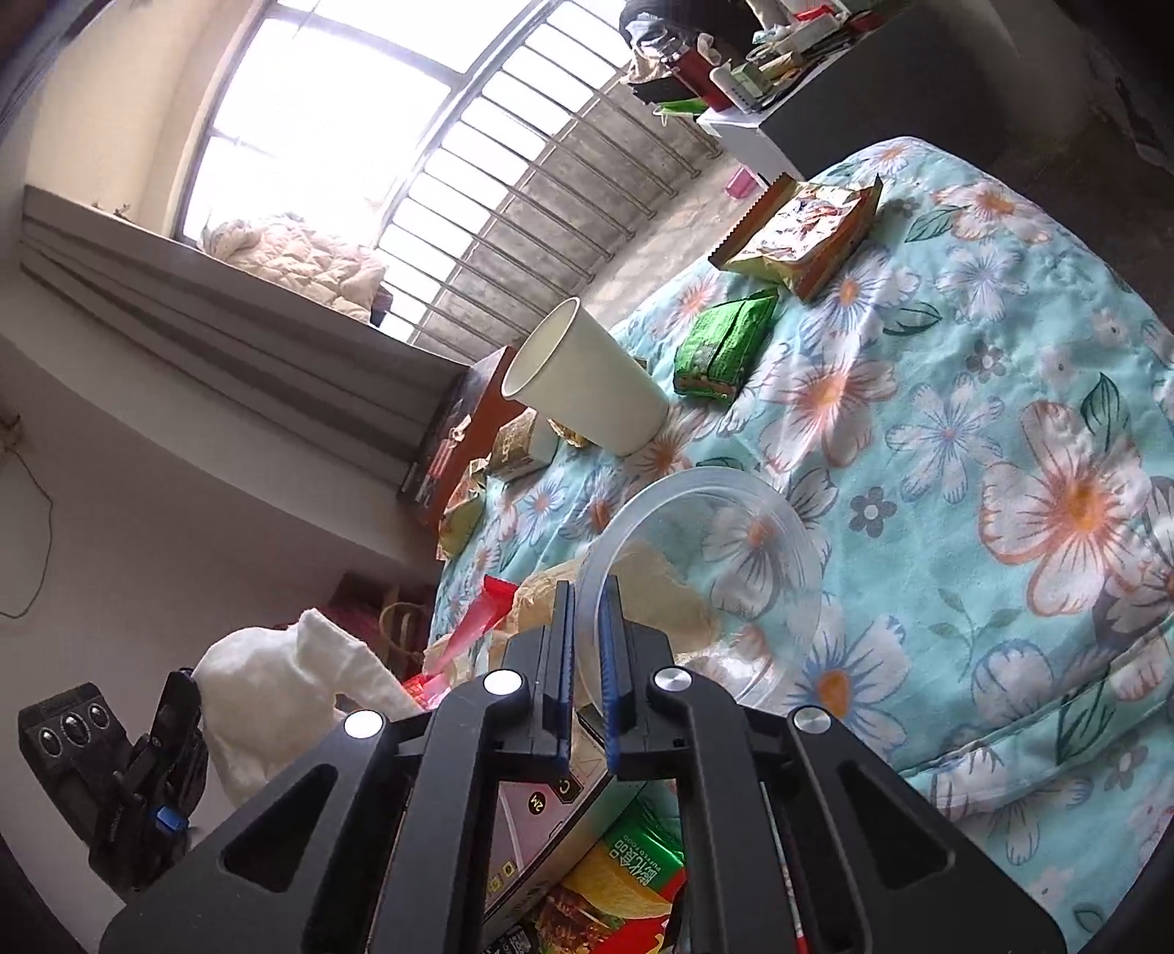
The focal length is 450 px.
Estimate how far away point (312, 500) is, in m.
1.186
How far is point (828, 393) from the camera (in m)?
0.172
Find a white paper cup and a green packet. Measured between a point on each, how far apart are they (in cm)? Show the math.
White paper cup: pixel (572, 372), depth ≈ 23.9 cm
Green packet: pixel (719, 349), depth ≈ 23.5 cm
Gap across the image ≈ 8.2 cm
Depth gap = 23.9 - 23.5 = 0.4 cm
Total distance = √(gap across the image² + depth gap²) = √(8.2² + 0.4²) = 8.2 cm
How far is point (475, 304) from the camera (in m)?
2.238
